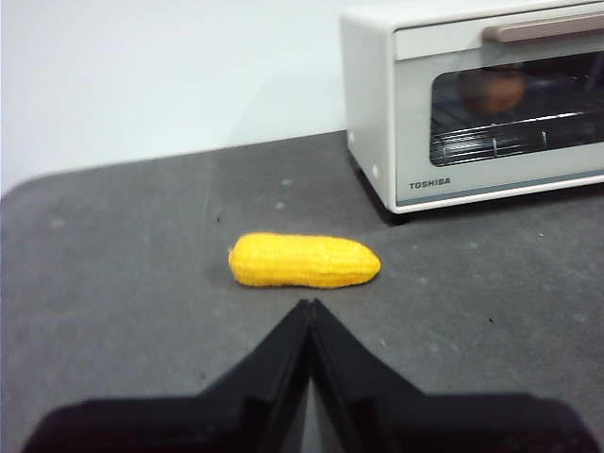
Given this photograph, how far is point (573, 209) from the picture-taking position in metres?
0.452

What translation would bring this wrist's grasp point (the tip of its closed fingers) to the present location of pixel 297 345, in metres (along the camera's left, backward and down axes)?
(0.004, 0.025, -0.002)

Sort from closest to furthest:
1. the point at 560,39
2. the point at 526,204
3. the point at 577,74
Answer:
the point at 560,39
the point at 577,74
the point at 526,204

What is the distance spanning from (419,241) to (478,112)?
0.132 m

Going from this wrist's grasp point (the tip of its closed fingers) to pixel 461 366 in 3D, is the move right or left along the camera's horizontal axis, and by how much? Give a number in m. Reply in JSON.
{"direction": "right", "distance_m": 0.102}

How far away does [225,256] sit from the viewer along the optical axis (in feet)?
1.463

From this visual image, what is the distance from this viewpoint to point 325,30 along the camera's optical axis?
0.689 meters

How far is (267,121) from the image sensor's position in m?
0.747

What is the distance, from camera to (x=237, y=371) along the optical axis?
8.8 cm

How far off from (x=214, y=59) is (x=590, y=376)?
2.097 feet

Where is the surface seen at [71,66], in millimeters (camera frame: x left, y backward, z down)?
(363, -658, -246)

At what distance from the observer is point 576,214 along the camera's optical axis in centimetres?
44.2

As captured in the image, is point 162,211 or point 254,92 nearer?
point 162,211

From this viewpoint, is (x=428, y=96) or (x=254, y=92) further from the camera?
(x=254, y=92)

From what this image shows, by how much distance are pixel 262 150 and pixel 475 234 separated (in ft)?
1.318

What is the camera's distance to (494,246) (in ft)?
1.344

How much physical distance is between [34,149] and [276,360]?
76.9 centimetres

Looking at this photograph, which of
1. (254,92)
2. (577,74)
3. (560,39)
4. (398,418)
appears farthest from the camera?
(254,92)

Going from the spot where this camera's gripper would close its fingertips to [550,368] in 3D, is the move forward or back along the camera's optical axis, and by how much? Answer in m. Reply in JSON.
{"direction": "forward", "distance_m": 0.161}

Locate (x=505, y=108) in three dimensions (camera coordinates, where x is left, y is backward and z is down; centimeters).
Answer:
(-18.2, -39.9, -11.0)

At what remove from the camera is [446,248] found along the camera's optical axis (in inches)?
16.33

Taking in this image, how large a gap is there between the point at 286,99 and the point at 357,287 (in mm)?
455

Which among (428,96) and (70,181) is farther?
(70,181)

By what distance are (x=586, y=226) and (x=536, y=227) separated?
4.5cm

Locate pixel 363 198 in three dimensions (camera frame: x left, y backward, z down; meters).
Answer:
(-0.067, -0.527, -0.035)

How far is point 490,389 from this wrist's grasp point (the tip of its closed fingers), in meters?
0.204

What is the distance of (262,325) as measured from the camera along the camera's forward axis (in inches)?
13.71
